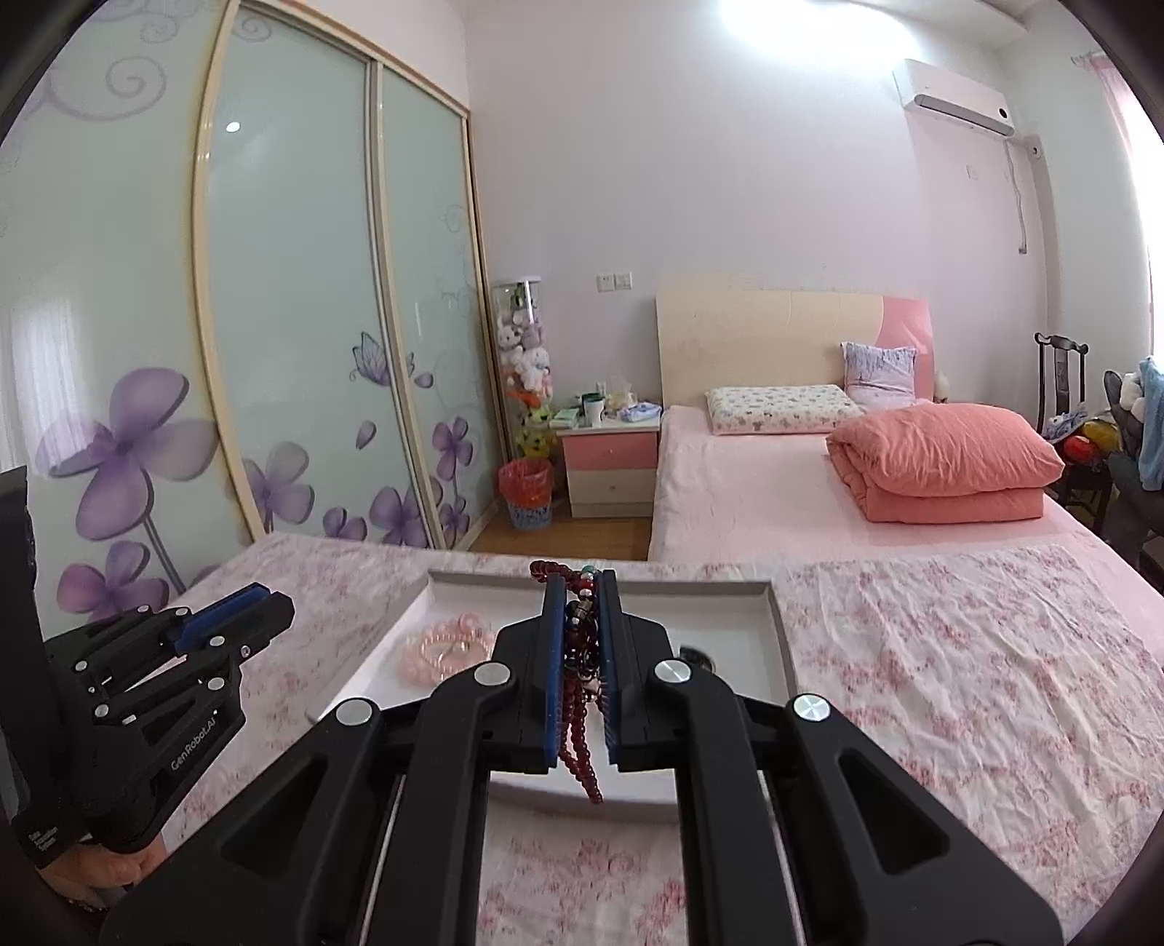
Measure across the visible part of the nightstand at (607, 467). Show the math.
Physical span ~ 47.3 cm
Opposite edges: (607, 419), (609, 517)
Span in the image = sqrt((609 - 607)**2 + (517 - 419)**2) = 98 px
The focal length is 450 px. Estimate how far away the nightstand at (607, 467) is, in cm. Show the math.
Distance = focal length * physical span / span in the image = 450 * 47.3 / 98 = 217.2 cm
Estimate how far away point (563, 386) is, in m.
2.35
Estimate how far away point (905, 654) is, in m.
0.27
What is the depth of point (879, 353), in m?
1.76
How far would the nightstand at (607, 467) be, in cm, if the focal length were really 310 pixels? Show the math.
Distance = focal length * physical span / span in the image = 310 * 47.3 / 98 = 149.6 cm
